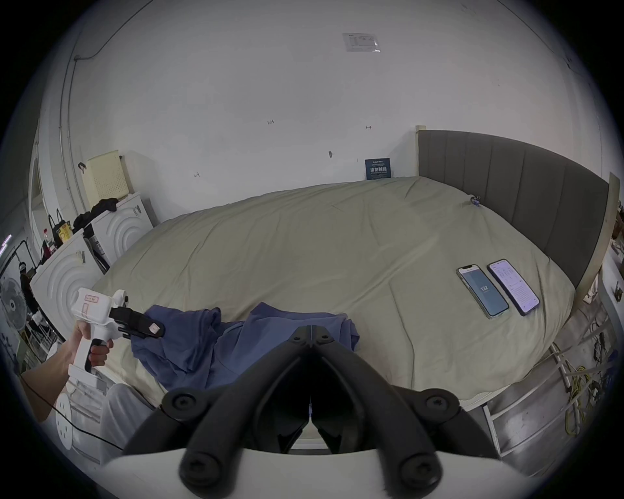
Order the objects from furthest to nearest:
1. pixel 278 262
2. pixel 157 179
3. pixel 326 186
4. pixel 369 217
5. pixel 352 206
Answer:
pixel 157 179, pixel 326 186, pixel 352 206, pixel 369 217, pixel 278 262

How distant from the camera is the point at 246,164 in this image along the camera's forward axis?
1.12 meters

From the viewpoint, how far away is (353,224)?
579 mm

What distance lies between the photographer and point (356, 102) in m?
0.89

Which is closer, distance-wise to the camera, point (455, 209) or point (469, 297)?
point (469, 297)

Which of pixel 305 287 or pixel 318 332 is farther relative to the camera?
pixel 305 287

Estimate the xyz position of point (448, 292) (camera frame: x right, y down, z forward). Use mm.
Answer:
(274, 87, 298)

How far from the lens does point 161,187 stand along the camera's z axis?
1.18m

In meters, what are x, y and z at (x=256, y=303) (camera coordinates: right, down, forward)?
(-0.118, 0.114, 0.369)

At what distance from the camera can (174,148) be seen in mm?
1009

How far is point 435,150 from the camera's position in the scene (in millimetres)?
759

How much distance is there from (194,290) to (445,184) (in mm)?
1098

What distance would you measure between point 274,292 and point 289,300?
1.78 inches

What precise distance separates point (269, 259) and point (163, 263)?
19.50 inches

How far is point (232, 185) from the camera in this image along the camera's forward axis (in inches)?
47.24

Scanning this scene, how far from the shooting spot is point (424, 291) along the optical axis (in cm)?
31.7

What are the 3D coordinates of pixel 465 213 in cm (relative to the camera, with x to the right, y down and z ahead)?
(52.7, -12.5, 48.5)

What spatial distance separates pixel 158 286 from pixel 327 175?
1121mm

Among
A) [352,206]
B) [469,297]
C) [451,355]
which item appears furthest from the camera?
[352,206]

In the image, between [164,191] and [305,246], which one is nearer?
[305,246]

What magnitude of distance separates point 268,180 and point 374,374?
128.3cm

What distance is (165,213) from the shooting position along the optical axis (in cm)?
130.5

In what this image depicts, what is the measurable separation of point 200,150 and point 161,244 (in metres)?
0.73
